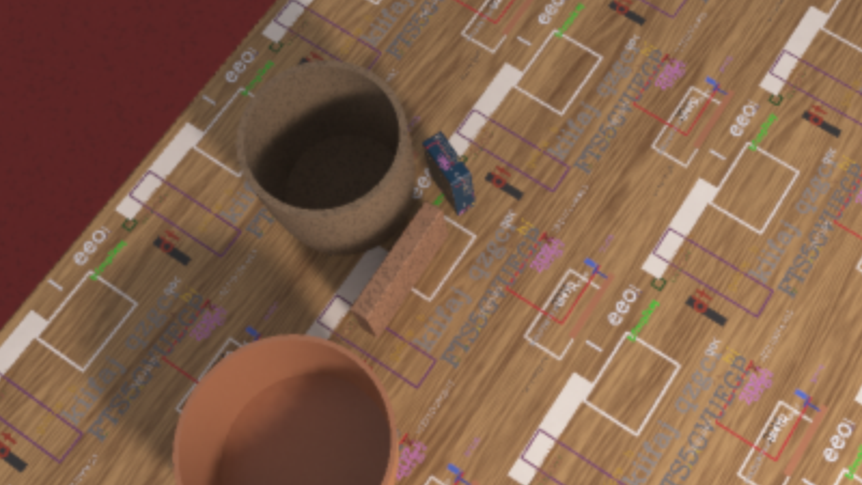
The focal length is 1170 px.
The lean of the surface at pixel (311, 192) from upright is 90°.
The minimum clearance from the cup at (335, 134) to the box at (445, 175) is 0.6 centimetres.
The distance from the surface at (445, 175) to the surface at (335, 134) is 10.8 centimetres.
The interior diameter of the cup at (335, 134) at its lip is 9.0 centimetres.
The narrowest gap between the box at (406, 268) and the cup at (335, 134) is 1.2 centimetres.
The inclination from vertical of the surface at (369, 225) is 2°.
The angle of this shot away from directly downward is 18°.
